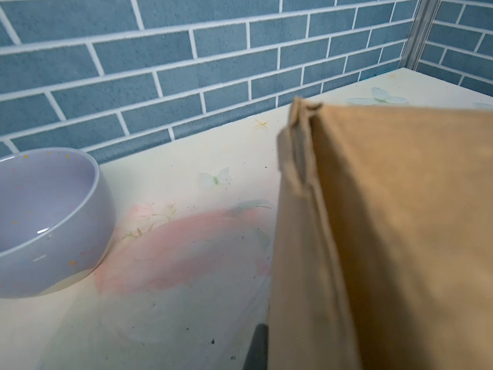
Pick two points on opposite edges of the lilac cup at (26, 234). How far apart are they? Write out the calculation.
Actual span: about 12.1 cm
Edge pixels: (26, 151), (26, 297)
Apparent span = 297 - 151 = 146 px
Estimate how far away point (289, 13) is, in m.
0.41
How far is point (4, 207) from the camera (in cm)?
21.7
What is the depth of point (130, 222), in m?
0.27
